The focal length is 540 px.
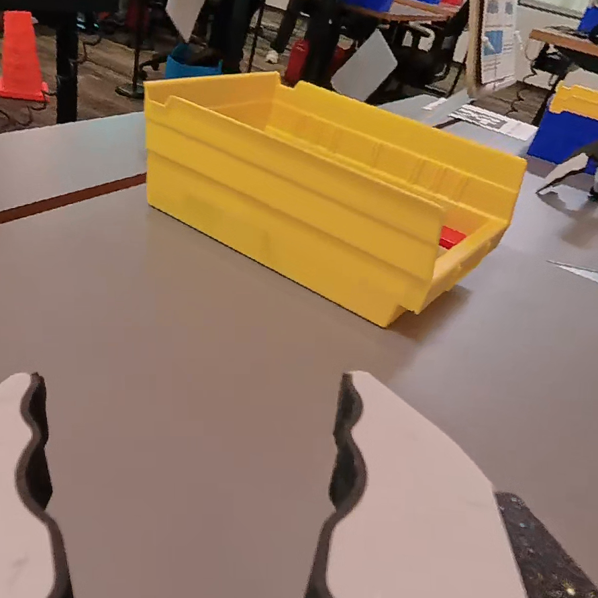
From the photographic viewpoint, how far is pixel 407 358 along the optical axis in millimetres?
429

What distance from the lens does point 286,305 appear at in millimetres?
450

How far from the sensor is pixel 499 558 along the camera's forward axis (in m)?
0.08

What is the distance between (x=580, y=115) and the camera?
4.721 ft

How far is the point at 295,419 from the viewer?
330mm

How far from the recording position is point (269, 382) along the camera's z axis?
1.163 feet

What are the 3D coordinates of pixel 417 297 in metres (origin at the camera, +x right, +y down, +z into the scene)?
(0.081, 0.008, 0.431)

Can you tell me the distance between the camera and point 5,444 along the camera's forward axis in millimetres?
85

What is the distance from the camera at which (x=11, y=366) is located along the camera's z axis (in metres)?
0.30

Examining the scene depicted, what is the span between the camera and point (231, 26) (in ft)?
11.39
